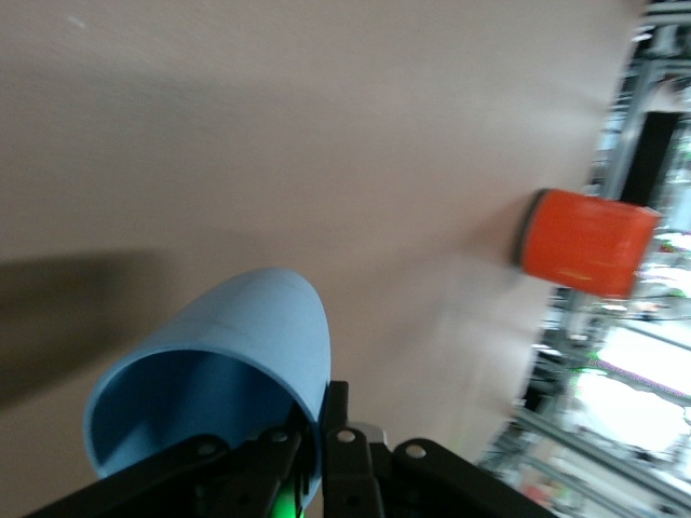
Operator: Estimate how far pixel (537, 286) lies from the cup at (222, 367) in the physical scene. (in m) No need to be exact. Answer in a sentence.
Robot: That's roughly 1.00 m.
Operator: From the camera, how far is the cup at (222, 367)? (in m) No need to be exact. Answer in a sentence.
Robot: It's 0.21 m away.
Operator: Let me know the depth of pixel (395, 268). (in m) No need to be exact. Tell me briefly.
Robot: Somewhere near 0.47 m.
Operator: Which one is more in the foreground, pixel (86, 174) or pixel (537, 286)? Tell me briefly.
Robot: pixel (86, 174)
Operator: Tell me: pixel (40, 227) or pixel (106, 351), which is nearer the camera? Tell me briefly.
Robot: Pixel (40, 227), I think.
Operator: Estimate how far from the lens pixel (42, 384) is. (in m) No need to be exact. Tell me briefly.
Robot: Roughly 0.22 m.
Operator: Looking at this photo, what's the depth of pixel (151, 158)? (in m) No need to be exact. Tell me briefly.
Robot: Depth: 0.23 m.
